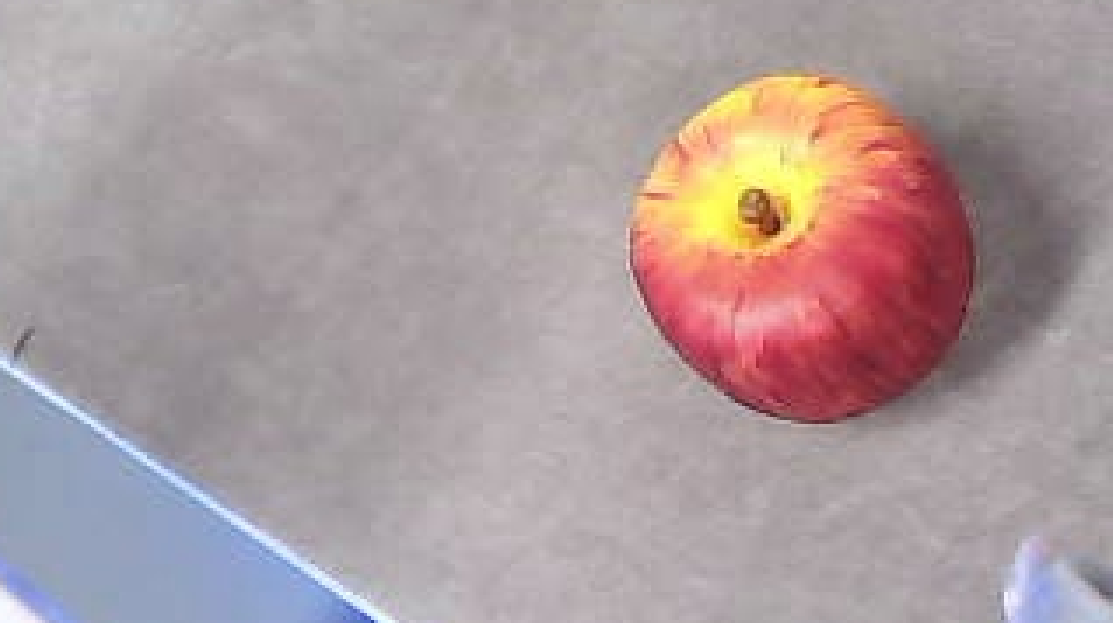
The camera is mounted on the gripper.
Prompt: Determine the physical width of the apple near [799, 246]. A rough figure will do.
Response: approximately 7 cm

